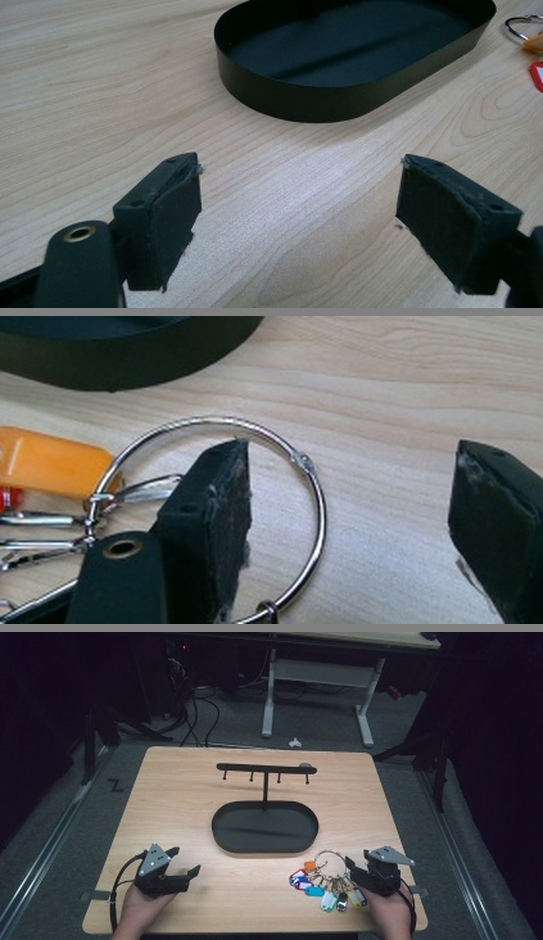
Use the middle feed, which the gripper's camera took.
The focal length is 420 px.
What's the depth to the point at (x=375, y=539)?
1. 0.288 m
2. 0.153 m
2
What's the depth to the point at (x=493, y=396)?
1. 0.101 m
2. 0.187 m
2
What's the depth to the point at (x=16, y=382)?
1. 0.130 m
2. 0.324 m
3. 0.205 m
3
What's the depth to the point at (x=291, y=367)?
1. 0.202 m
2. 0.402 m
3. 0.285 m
1
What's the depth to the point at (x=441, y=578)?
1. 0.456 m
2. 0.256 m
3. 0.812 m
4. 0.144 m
4
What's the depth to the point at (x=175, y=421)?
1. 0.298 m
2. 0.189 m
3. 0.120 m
2
